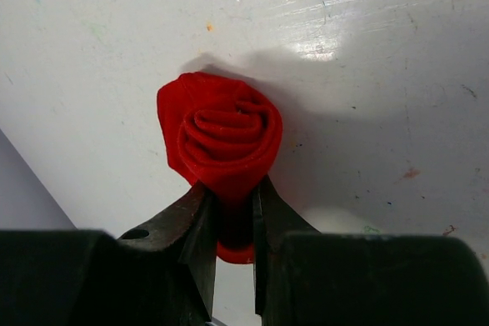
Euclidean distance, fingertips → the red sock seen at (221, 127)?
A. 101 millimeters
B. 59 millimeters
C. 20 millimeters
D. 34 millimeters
D. 34 millimeters

